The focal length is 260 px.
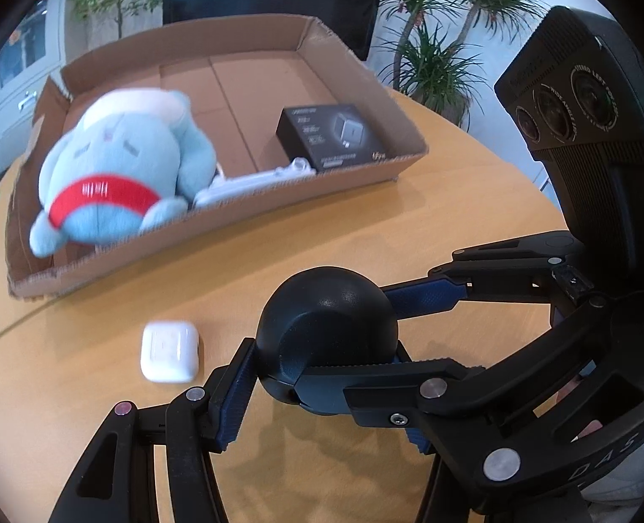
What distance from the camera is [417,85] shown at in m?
1.158

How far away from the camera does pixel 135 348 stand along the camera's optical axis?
15.4cm

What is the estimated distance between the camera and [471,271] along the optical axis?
10.5 cm

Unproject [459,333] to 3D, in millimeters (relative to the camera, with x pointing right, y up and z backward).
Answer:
(124, -64, -207)

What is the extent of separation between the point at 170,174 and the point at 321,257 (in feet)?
0.476

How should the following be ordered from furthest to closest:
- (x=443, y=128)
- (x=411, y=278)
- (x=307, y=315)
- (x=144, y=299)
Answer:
1. (x=443, y=128)
2. (x=411, y=278)
3. (x=144, y=299)
4. (x=307, y=315)

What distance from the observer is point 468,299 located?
10.8 cm

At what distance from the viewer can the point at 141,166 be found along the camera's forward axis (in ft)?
0.447

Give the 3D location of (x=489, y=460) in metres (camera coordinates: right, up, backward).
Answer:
(0.028, -0.033, -0.027)

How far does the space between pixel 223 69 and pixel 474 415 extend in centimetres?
46.5

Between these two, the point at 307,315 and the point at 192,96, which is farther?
the point at 192,96

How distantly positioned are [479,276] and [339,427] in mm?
129

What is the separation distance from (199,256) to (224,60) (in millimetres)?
344

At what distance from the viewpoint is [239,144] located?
271mm

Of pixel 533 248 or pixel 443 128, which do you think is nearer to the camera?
pixel 533 248

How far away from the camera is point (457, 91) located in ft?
3.752

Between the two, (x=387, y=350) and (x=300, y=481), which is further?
(x=300, y=481)

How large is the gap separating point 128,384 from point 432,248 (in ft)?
1.012

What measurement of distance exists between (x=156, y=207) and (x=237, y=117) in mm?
200

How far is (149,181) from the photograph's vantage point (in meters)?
0.143

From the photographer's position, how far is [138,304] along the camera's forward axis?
176 millimetres

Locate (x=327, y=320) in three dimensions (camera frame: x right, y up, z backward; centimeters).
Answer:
(0.2, -1.9, -8.3)

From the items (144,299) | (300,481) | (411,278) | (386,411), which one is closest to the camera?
(386,411)
